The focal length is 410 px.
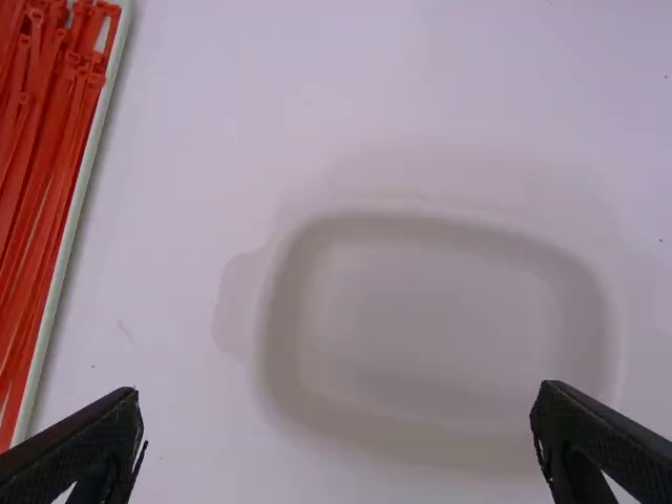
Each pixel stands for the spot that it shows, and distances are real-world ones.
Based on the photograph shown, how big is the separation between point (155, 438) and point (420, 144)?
10.32 inches

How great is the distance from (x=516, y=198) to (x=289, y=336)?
169mm

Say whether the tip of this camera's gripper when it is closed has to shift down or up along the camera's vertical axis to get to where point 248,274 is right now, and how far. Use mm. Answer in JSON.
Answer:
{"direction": "up", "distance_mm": 23}

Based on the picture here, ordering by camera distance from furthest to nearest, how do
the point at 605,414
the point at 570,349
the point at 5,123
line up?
1. the point at 5,123
2. the point at 570,349
3. the point at 605,414

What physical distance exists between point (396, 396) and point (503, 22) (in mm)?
259

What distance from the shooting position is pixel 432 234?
0.856 ft

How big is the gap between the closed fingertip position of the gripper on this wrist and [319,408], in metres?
0.174

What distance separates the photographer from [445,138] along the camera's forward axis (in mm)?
273

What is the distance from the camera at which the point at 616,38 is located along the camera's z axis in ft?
0.884

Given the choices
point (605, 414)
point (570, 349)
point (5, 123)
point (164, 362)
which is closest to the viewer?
point (605, 414)

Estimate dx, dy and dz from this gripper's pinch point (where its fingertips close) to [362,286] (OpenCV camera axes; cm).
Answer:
(1.6, -1.6, 17.0)

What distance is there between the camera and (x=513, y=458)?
0.800 feet

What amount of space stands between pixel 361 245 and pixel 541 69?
0.168 meters

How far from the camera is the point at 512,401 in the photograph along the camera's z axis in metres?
0.248

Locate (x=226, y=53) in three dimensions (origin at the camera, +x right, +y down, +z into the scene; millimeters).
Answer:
(-80, -147, 295)

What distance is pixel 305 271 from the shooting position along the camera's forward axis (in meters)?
0.266

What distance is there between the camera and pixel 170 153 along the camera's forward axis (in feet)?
0.954

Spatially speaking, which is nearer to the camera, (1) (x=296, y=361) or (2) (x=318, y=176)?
(1) (x=296, y=361)

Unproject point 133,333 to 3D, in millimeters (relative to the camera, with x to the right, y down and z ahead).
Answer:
(-139, 52, 279)

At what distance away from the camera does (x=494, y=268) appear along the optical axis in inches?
10.13

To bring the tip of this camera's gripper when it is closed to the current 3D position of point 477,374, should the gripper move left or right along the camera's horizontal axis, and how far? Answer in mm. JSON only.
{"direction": "right", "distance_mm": 85}

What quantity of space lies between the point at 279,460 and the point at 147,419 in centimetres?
9.3

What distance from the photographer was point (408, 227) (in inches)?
10.36

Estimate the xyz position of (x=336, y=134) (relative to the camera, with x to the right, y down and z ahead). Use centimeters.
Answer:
(-0.1, -8.3, 28.1)

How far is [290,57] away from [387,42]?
6.9 centimetres

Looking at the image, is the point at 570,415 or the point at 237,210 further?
the point at 237,210

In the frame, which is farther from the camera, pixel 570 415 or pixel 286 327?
pixel 286 327
